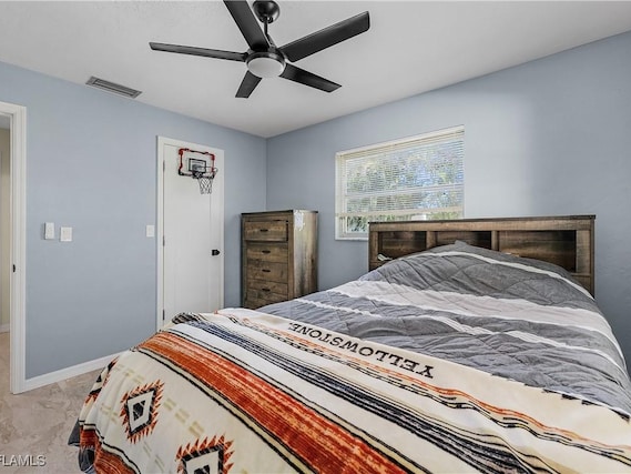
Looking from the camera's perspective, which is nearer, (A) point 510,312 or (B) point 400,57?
(A) point 510,312

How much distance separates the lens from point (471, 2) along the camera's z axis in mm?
1790

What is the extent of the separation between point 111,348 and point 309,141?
295cm

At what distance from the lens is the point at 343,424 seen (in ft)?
2.16

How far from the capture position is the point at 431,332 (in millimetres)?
1292

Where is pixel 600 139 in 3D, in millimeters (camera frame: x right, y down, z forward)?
(1896, -649, 2101)

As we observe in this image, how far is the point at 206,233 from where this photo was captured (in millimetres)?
3792

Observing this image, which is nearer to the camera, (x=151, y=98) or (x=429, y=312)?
(x=429, y=312)

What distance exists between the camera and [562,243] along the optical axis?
2.15m

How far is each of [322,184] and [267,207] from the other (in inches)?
38.7

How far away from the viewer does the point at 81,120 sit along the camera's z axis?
9.33ft

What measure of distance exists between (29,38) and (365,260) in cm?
307

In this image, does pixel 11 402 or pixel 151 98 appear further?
pixel 151 98

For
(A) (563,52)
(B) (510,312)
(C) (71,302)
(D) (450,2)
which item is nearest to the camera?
(B) (510,312)

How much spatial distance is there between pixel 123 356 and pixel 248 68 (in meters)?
1.55

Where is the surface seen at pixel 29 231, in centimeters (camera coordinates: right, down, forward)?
(-222, -4, 258)

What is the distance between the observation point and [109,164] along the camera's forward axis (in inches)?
118

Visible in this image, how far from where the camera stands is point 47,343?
2.65m

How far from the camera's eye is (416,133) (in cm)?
296

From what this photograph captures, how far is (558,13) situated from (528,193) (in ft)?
3.67

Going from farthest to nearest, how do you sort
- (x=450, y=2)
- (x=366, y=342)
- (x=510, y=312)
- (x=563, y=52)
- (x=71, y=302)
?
(x=71, y=302), (x=563, y=52), (x=450, y=2), (x=510, y=312), (x=366, y=342)

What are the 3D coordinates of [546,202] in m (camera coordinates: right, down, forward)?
(1.67, -0.25, 2.29)

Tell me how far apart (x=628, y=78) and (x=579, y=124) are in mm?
348
